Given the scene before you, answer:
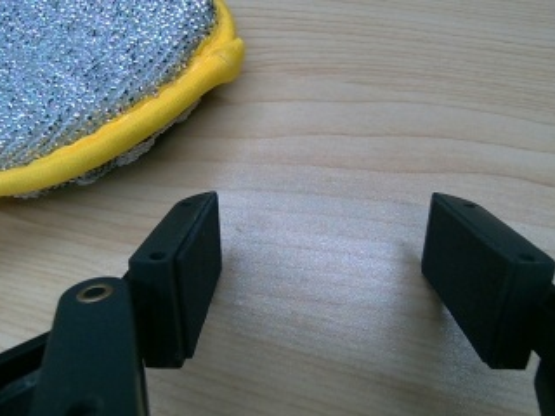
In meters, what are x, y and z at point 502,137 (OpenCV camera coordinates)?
(0.093, -0.029, 0.152)

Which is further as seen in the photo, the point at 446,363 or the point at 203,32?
the point at 203,32

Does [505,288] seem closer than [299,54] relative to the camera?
Yes

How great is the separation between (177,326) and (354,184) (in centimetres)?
9.2

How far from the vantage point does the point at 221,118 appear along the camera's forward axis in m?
0.162

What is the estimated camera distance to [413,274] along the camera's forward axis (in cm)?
12.7

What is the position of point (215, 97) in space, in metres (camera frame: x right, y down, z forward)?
(-0.027, -0.049, 0.168)

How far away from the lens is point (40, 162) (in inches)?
4.86

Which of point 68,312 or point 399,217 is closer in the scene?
point 68,312

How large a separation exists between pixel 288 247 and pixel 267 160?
3.8 cm

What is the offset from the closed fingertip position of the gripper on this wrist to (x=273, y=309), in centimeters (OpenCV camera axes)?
(-1.5, 2.7, 1.1)

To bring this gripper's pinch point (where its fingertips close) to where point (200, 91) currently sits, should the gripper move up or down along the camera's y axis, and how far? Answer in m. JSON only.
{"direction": "up", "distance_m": 0.049}

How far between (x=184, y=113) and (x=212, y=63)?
0.073 feet

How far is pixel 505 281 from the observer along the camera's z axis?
0.224 ft

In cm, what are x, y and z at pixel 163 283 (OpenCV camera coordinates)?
(-2.1, 1.4, 7.1)

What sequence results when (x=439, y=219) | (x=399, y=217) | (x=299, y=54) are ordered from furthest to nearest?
(x=299, y=54) > (x=399, y=217) > (x=439, y=219)

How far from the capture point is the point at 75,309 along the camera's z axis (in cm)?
6.4

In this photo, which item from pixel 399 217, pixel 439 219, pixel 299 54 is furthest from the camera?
pixel 299 54

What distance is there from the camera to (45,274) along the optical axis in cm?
13.2

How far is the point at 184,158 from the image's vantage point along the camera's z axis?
15.3 centimetres

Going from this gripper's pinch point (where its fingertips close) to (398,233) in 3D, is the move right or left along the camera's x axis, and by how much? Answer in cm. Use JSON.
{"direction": "right", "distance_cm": 3.0}

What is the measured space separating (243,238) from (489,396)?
9.1 cm

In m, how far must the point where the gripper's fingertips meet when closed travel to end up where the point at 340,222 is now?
0.027

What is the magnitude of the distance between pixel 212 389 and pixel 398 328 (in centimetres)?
6.0

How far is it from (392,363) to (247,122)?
107 millimetres

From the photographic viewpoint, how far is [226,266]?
0.429ft

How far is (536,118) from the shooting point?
0.156m
